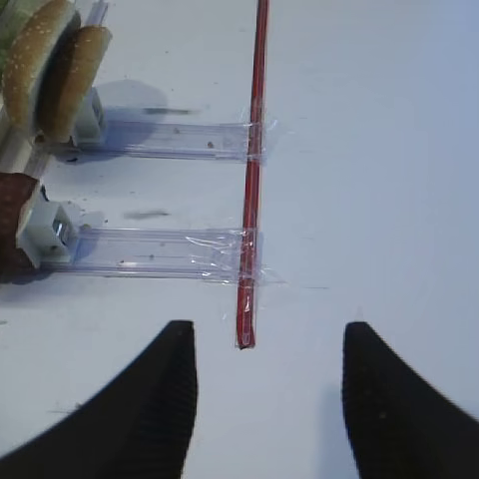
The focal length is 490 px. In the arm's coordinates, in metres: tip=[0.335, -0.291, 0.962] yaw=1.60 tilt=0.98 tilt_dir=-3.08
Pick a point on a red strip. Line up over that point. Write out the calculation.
Red strip: pixel (249, 201)
Going straight down, the gripper lands at: (280, 470)
Gap right in the picture ≈ -0.021 m
Gap up in the picture ≈ 0.182 m
Picture right, in the arm's axes = (cos(yaw), sin(yaw)) = (cos(1.60), sin(1.60)) = (-0.029, 1.000)
Picture up, in the arm's axes = (-sin(yaw), cos(yaw)) = (-1.000, -0.029)
Move = gap right * picture right + gap up * picture up = -0.021 * (-0.029, 1.000) + 0.182 * (-1.000, -0.029) = (-0.181, -0.026) m
Target = tip + move = (0.335, -0.291) + (-0.181, -0.026) = (0.154, -0.317) m
Distance to move = sqrt((-0.181)^2 + (-0.026)^2) = 0.183 m
Lined up before moving (within 0.02 m)? 0.183 >= 0.02, so no
